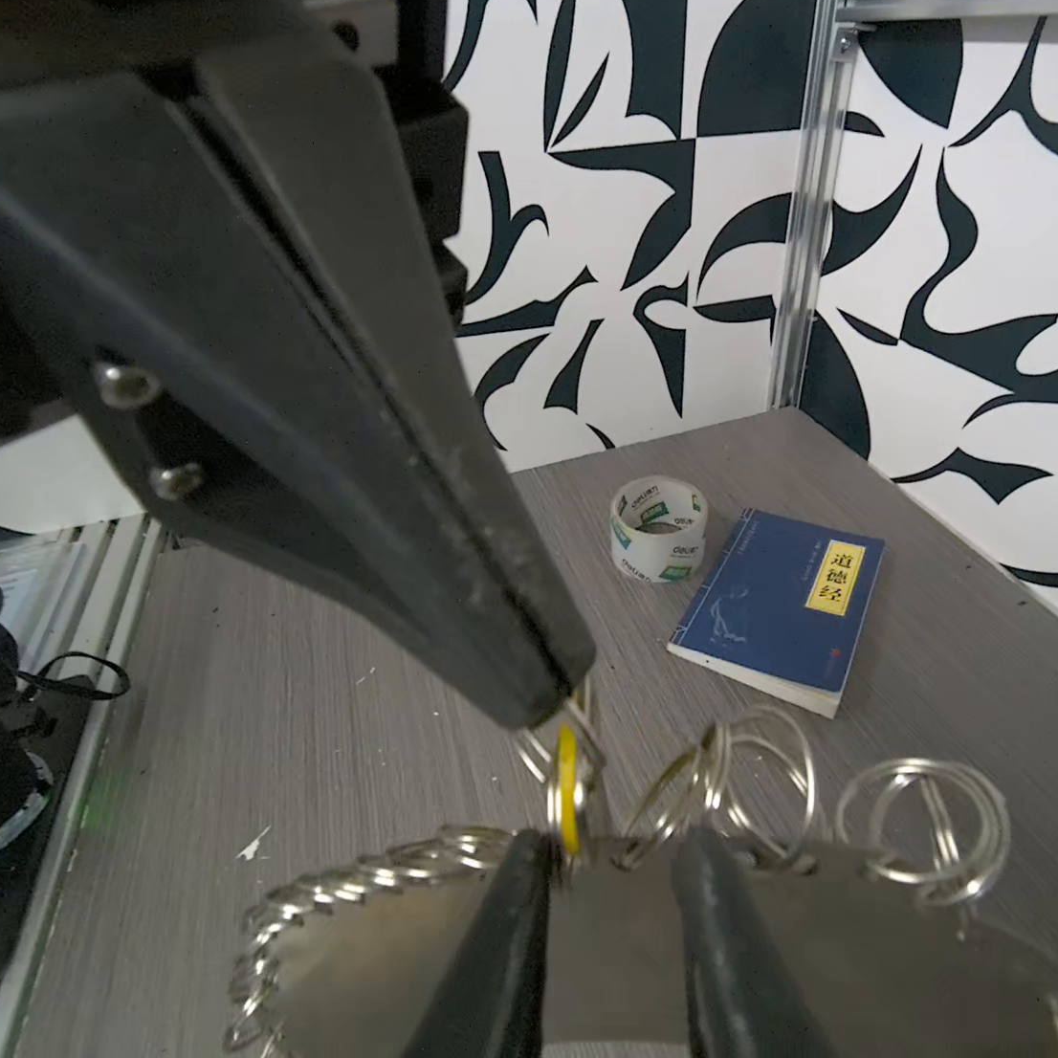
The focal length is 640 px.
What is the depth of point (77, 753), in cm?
43.4
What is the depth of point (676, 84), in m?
0.639
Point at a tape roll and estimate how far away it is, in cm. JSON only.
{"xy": [657, 510], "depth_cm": 61.5}
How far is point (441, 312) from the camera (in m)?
0.080
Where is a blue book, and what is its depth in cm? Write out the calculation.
Location: (772, 621)
Opposite edges: (709, 573), (860, 630)
Size in the image = √((860 − 709)² + (630 − 573)²) = 161 px
Physical size ≈ 12.8 cm
Depth = focal length × physical size / size in the image = 640 × 12.8 / 161 = 50.9 cm
